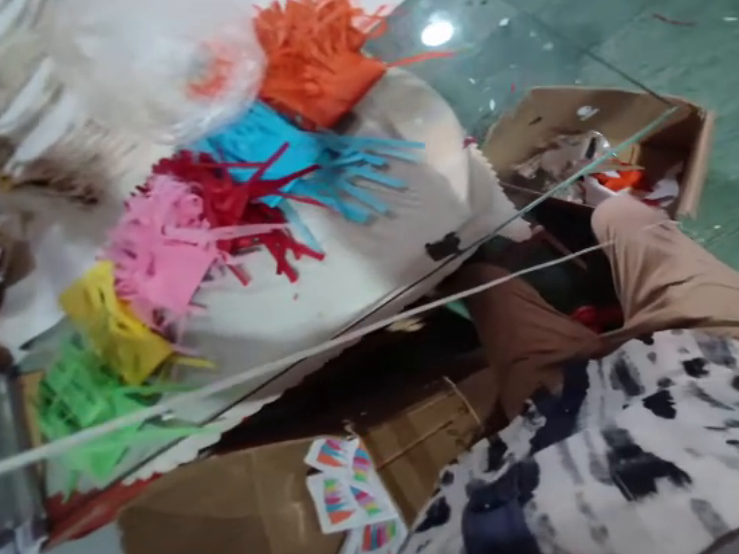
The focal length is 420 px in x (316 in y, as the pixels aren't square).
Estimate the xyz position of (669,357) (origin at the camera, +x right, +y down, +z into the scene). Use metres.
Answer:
(0.334, 0.126, 0.429)

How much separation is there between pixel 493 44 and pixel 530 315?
4.104ft

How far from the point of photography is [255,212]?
58.8cm

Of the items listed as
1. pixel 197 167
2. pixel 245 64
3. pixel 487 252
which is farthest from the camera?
pixel 487 252

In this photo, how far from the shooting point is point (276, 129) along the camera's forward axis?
0.534 meters

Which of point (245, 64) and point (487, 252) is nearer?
point (245, 64)

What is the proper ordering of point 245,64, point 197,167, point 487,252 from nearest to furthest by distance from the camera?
point 245,64, point 197,167, point 487,252

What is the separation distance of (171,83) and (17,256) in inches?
22.36

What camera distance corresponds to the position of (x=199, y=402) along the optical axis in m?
0.654

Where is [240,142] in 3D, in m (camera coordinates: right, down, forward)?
(-0.158, -0.228, 0.573)

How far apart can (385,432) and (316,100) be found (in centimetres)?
59.1

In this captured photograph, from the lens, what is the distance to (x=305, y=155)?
1.751ft

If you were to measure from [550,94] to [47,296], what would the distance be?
3.605ft

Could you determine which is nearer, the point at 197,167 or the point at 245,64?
the point at 245,64

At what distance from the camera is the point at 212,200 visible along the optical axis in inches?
22.50

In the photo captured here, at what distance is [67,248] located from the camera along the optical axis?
36.17 inches

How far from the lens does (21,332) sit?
3.058ft

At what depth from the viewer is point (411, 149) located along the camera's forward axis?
0.465 meters

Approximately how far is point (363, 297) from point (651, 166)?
3.235 feet

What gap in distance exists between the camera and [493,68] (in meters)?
1.210

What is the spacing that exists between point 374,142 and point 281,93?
0.150 metres

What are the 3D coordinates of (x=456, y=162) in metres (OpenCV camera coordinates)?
(0.105, -0.186, 0.497)
